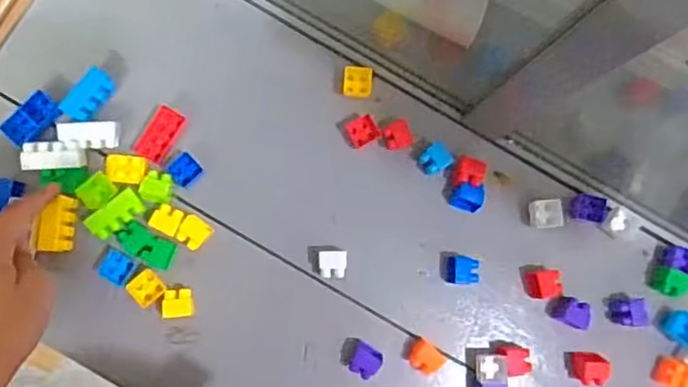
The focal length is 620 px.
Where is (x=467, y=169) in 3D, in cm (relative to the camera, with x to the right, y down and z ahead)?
(9.1, -1.8, 46.0)

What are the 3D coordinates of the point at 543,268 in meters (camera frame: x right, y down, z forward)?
(0.151, 0.056, 0.474)

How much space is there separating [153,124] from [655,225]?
0.390 metres

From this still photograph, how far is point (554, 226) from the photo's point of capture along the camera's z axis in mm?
468

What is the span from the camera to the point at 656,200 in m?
0.492

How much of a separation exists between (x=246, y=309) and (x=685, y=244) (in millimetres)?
339

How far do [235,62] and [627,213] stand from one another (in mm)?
322

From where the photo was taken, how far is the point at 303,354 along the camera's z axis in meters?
0.450

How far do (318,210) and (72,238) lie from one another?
0.179m

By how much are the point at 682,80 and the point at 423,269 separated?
24.4 centimetres

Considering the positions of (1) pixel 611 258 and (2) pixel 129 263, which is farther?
(1) pixel 611 258

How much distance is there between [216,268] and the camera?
0.451 m

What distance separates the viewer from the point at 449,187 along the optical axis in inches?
18.41

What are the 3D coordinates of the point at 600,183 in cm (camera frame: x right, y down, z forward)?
(19.9, -0.8, 48.6)

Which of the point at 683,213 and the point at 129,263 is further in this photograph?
the point at 683,213

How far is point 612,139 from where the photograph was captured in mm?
485

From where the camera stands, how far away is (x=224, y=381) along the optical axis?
43.8 centimetres

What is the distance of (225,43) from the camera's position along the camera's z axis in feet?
1.533

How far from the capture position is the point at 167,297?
1.408ft

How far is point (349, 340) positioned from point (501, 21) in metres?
0.262

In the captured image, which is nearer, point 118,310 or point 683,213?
point 118,310
